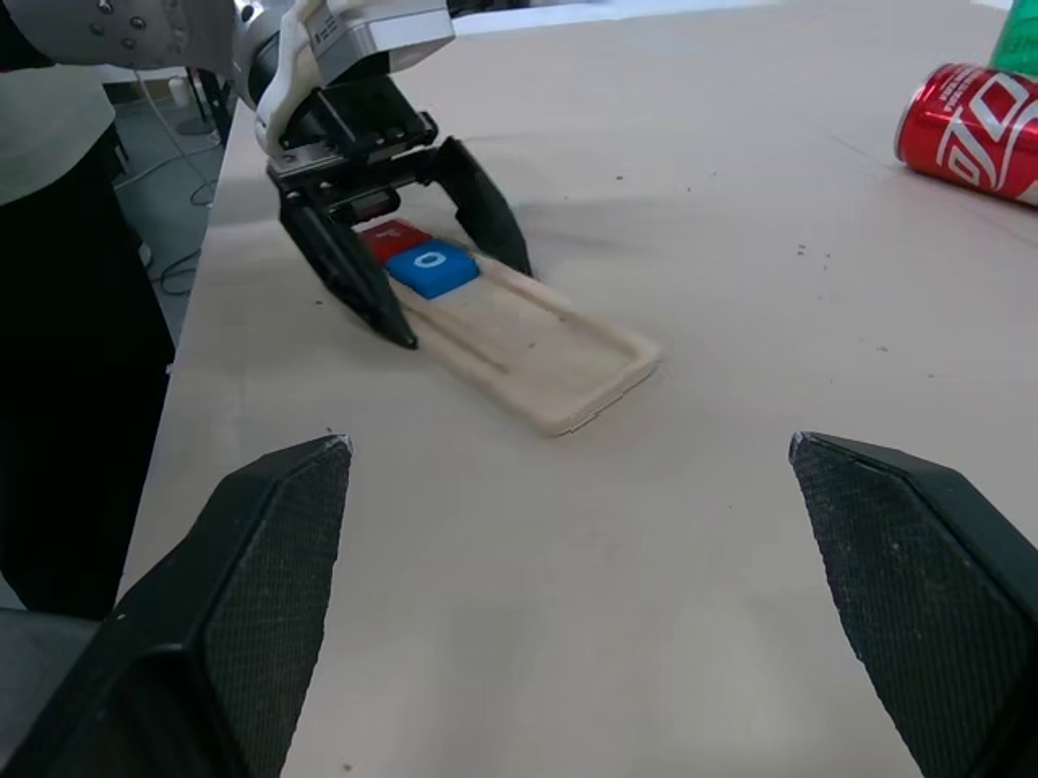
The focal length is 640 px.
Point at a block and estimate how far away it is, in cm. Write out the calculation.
Pixel: (433, 268)
Edge pixels: (404, 283), (465, 252)
Size in the image = √((465 − 404)² + (283 − 252)²) = 68 px
Physical size ≈ 3.1 cm
Depth = focal length × physical size ÷ size in the image = 640 × 3.1 ÷ 68 = 29.2 cm
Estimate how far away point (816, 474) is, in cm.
9.5
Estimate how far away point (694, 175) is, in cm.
34.9
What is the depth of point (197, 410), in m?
0.23
